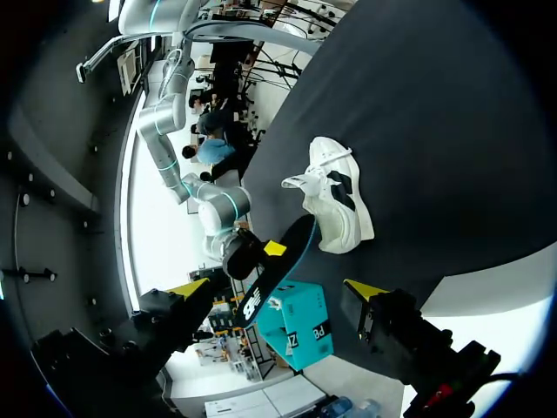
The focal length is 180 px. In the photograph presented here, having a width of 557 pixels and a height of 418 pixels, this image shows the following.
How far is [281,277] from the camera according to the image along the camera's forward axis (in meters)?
0.294

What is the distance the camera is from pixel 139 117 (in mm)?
426

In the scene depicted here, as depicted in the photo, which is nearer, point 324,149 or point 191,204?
point 324,149

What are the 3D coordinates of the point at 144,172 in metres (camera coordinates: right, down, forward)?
(-2.663, -0.814, 2.928)

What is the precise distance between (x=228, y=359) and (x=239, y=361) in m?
0.224

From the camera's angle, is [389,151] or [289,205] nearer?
[389,151]

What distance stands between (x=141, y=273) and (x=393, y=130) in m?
3.716

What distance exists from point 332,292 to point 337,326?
0.132 m

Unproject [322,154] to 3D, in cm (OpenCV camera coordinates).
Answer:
(10.6, -13.6, 40.3)

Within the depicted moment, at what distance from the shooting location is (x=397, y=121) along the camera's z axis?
0.267m

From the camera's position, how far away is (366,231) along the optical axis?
0.371 meters

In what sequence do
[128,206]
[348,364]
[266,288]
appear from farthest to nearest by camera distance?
[128,206] > [348,364] > [266,288]

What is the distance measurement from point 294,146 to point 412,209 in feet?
1.471

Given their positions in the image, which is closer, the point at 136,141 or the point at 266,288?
the point at 266,288

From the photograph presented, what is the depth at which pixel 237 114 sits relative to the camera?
309.2 cm

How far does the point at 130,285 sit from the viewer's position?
215.7cm

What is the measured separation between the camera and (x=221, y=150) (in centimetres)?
234.3

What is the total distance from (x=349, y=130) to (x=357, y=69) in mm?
166

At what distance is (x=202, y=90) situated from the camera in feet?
12.217

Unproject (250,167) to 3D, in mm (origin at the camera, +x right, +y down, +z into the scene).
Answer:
(-158, -273, 1066)

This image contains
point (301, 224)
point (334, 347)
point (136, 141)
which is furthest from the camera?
point (136, 141)

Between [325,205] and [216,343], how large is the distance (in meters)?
3.605

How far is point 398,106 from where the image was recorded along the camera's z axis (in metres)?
0.255
